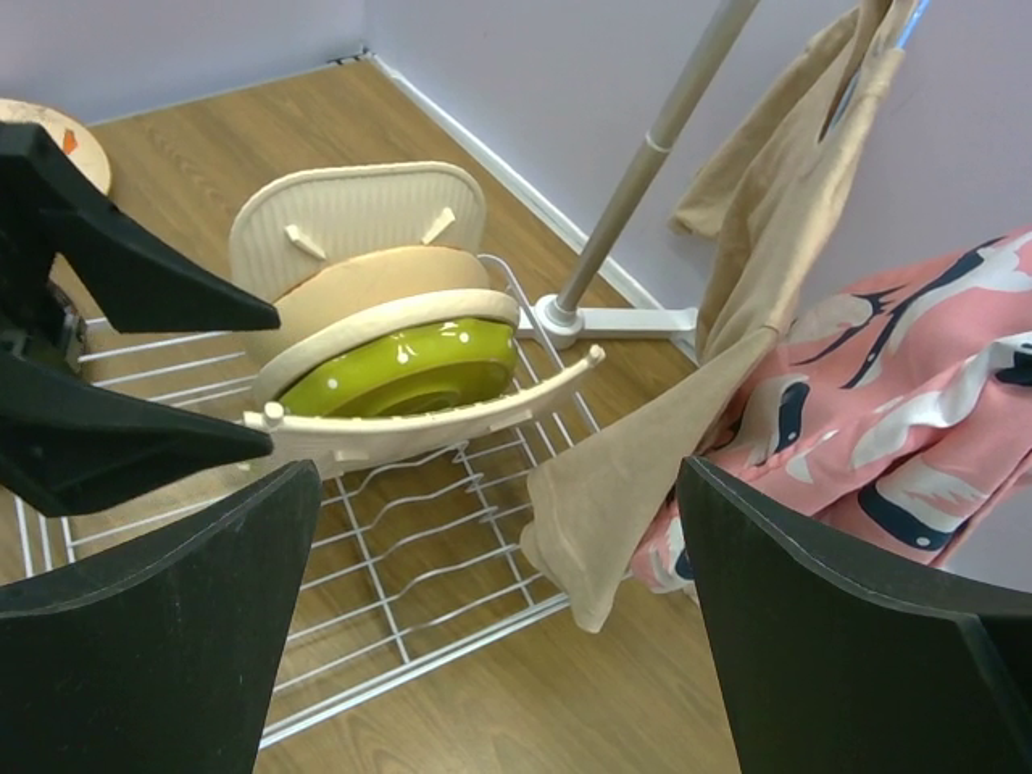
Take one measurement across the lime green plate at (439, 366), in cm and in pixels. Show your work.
Actual span ~ 16.9 cm
Edge pixels: (279, 398), (516, 351)
Span in pixels = sqrt((516 - 279)**2 + (398 - 351)**2) = 242 px
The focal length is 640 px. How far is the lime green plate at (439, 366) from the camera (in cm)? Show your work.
Depth = focal length * actual span / span in pixels = 640 * 16.9 / 242 = 44.7 cm
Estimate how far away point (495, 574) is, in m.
0.54
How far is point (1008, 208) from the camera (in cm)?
50.4
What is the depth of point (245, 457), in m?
0.27
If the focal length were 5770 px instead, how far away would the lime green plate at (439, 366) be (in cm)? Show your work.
Depth = focal length * actual span / span in pixels = 5770 * 16.9 / 242 = 402.9 cm
